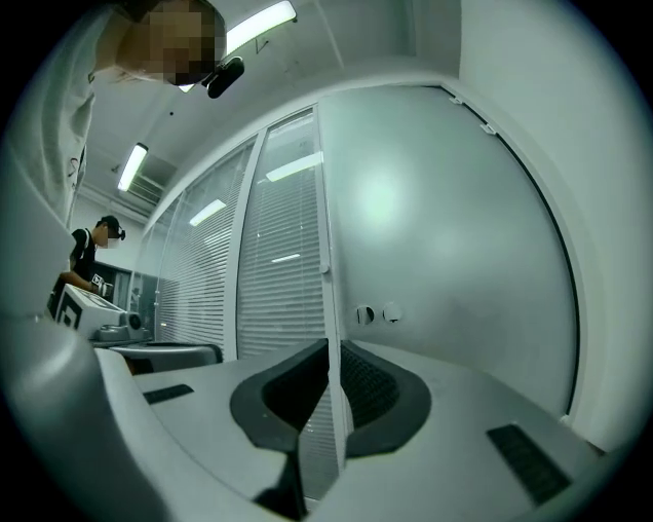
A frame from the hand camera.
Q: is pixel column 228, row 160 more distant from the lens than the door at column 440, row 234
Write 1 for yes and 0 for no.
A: 1
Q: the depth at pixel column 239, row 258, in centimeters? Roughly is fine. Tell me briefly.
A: In this image, the depth of pixel column 239, row 258 is roughly 62 cm.
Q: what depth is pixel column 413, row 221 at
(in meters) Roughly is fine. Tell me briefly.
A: Along the camera's viewing axis, pixel column 413, row 221 is 0.37 m out.
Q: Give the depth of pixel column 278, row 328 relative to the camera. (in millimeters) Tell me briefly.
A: Measured from the camera, pixel column 278, row 328 is 472 mm away.
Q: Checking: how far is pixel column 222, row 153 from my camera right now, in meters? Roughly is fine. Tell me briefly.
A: Seen from the camera, pixel column 222, row 153 lies at a depth of 1.10 m.
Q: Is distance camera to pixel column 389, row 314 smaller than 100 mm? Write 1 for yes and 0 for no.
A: 0
